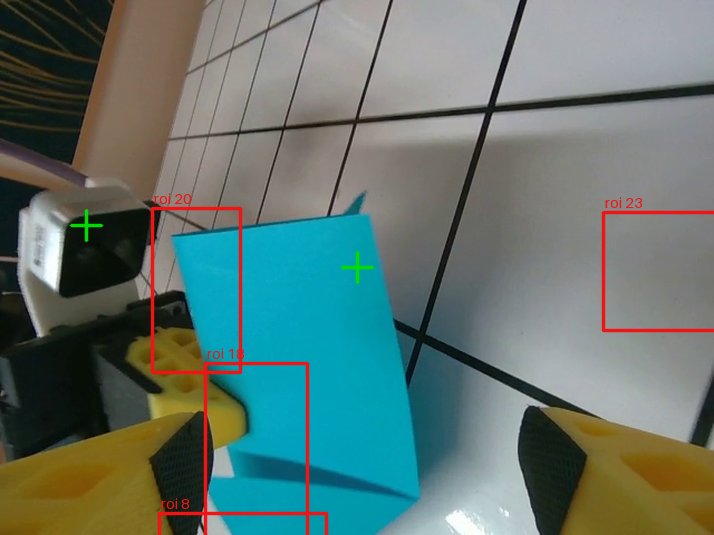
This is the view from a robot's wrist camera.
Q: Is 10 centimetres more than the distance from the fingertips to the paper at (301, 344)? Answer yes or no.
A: yes
